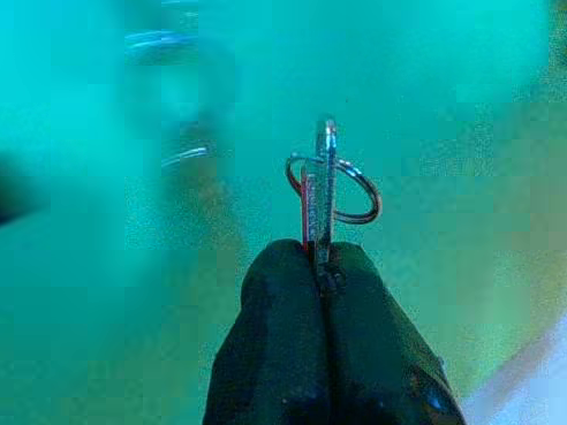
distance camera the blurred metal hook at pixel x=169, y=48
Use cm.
About 11 centimetres from the camera.
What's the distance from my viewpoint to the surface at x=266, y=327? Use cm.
It's about 7 centimetres away.
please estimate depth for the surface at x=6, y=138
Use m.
About 0.09 metres from the camera.
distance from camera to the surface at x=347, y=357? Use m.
It's roughly 0.06 metres from the lens.
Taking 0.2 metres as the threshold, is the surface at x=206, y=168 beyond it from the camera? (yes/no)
no
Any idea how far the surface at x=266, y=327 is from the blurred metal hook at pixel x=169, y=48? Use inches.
Straight line: 3 inches.
